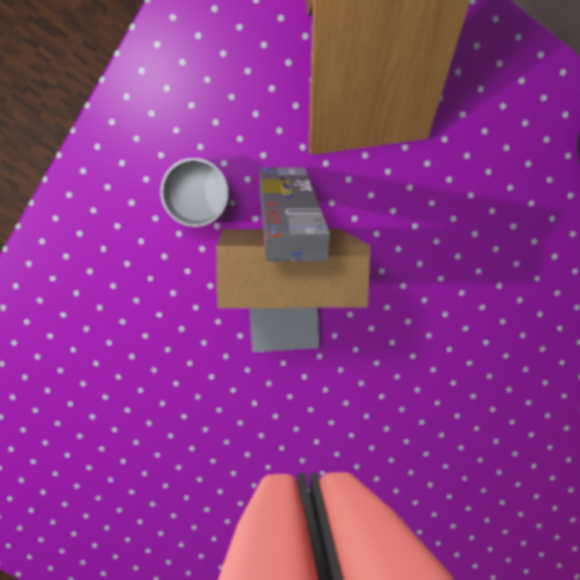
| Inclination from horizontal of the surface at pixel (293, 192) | 74 degrees |
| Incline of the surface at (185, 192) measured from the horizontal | 0 degrees |
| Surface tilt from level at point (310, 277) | 0 degrees |
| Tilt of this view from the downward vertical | 13 degrees |
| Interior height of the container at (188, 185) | 3.2 cm |
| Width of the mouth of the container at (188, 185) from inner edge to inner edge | 6.0 cm |
